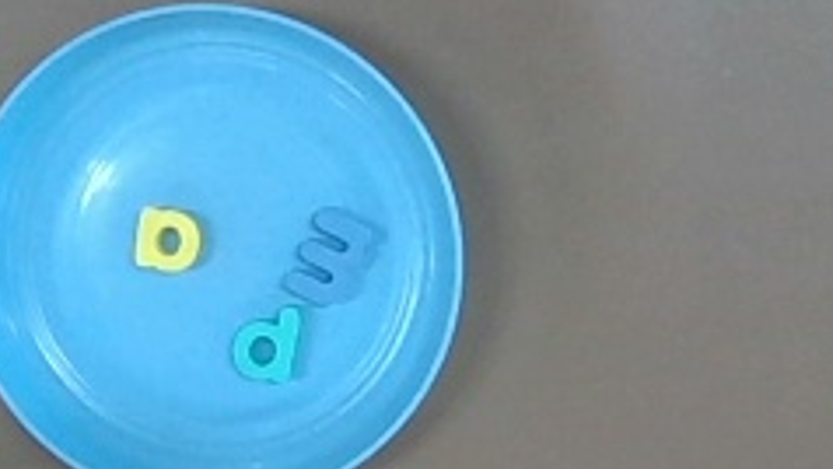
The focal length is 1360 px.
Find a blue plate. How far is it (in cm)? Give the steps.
Pixel: (208, 222)
Edge pixels: (28, 76), (390, 437)
Apparent size = √((390 - 28)² + (437 - 76)²) = 511 px
True size ≈ 19.8 cm
Depth = focal length · true size / apparent size = 1360 · 19.8 / 511 = 52.7 cm
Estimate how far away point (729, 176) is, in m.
0.55
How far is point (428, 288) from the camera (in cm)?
54.1
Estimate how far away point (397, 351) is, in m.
0.55
